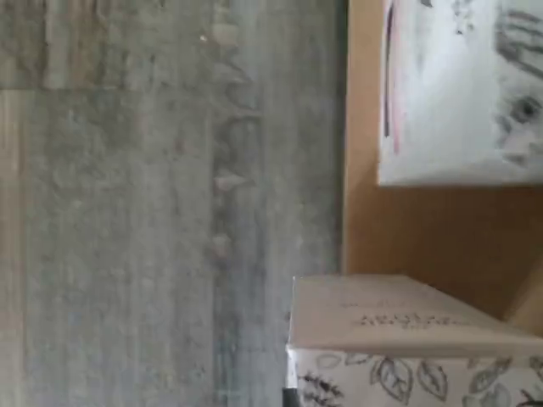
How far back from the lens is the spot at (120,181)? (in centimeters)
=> 38.8cm
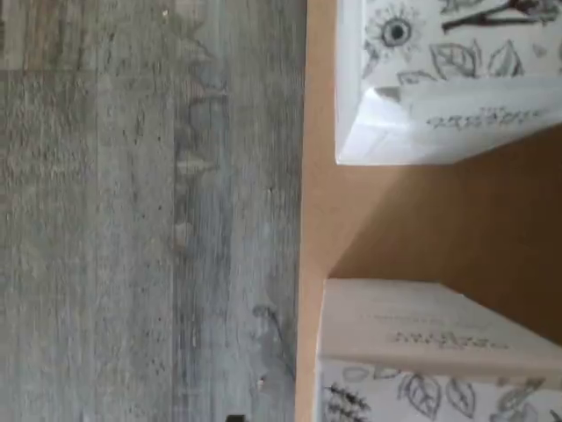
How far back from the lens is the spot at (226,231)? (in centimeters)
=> 37.6cm
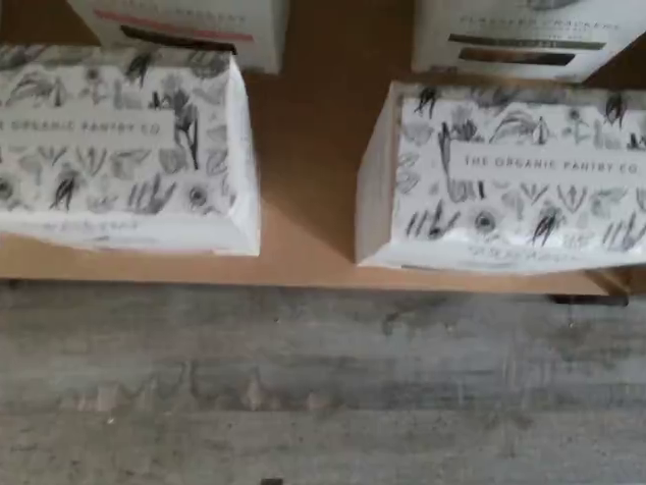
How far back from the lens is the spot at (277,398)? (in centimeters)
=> 47.2cm
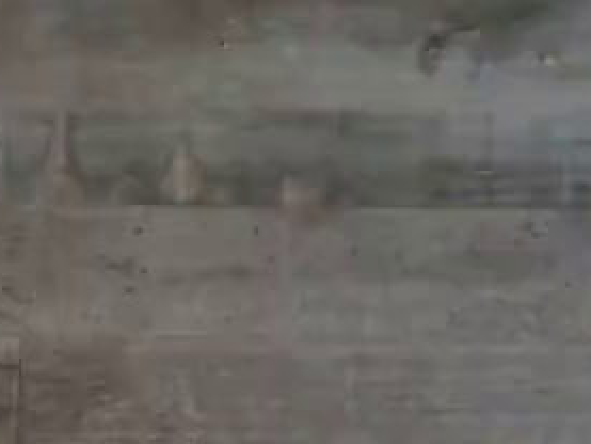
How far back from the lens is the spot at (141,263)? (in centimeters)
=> 52.9cm
